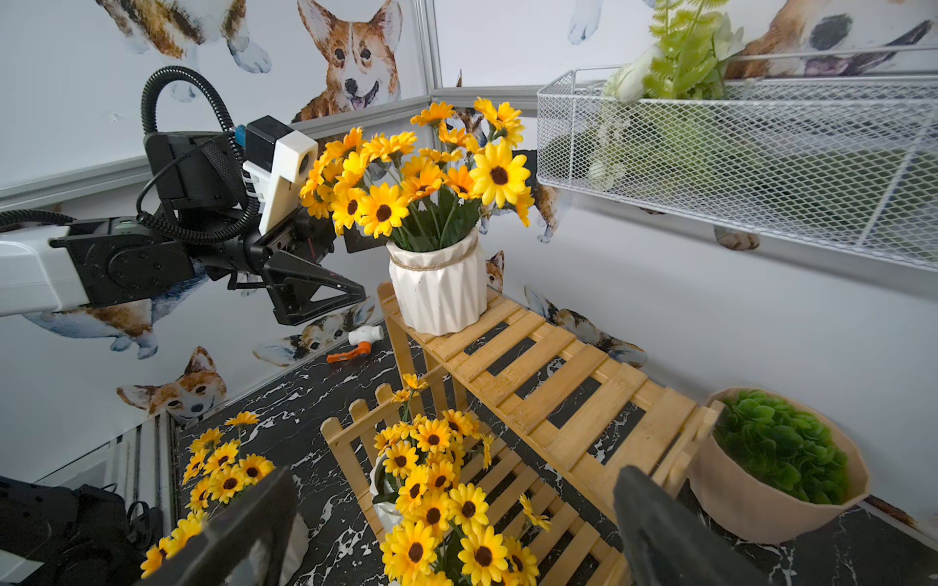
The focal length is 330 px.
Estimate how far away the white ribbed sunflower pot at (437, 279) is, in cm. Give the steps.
True size ≈ 8.4 cm
Edge pixels: (395, 292), (485, 277)
Size in the image = √((485 - 395)² + (292 - 277)²) = 91 px
Depth = focal length × true size / size in the image = 330 × 8.4 / 91 = 30.5 cm
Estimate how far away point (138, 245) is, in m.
0.277
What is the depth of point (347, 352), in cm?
71.9
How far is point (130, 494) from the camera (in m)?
0.521
